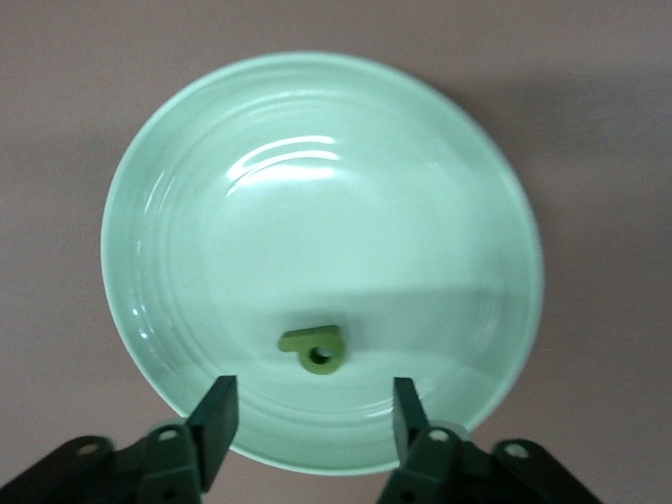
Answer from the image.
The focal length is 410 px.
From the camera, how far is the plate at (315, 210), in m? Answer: 0.195
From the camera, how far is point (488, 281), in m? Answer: 0.183
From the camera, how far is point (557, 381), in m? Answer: 0.204
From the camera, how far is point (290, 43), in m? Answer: 0.178
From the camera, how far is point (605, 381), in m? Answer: 0.200
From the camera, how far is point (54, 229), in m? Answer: 0.225
